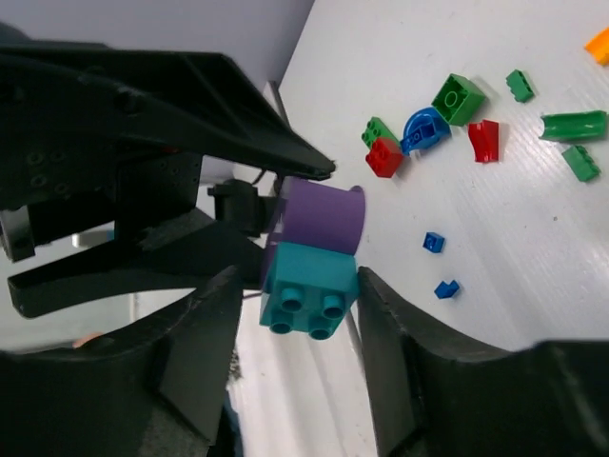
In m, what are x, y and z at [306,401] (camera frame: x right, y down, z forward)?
(-0.009, 0.287, 0.611)

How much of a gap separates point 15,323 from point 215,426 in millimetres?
2741

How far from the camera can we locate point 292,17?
648mm

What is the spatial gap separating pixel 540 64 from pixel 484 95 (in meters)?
0.046

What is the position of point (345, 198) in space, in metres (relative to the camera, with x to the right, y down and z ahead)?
(0.013, -0.011, 0.147)

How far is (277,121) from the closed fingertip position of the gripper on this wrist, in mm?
67

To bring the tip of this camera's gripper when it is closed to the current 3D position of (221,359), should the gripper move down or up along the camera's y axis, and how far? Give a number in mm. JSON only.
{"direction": "down", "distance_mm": 20}

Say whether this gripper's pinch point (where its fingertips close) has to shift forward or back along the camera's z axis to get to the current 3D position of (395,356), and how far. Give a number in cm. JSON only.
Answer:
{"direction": "back", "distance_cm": 7.6}

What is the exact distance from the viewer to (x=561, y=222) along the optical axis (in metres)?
0.261

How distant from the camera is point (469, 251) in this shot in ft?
1.084

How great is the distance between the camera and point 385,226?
0.432 metres

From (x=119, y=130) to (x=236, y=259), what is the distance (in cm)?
8.7

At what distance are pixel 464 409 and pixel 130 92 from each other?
0.427 ft

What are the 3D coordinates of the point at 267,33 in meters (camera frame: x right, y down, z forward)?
(-0.079, -0.343, 0.662)

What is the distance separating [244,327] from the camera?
896 mm

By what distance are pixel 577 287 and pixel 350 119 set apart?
0.332 m

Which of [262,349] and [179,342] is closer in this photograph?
[179,342]

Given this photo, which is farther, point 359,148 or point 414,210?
point 359,148

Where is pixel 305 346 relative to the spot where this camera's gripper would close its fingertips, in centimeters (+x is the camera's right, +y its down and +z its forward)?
(-0.5, 17.8, 46.6)

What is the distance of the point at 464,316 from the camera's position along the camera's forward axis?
1.096 ft

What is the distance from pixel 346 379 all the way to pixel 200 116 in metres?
0.433

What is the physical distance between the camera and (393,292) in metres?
0.110

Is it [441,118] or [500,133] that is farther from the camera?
[441,118]

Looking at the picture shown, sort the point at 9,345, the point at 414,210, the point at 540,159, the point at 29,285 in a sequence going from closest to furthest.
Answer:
the point at 29,285, the point at 540,159, the point at 414,210, the point at 9,345

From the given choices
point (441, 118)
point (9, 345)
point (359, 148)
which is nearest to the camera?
point (441, 118)

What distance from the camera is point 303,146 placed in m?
0.159

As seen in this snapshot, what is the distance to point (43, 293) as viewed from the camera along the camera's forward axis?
15.6 cm
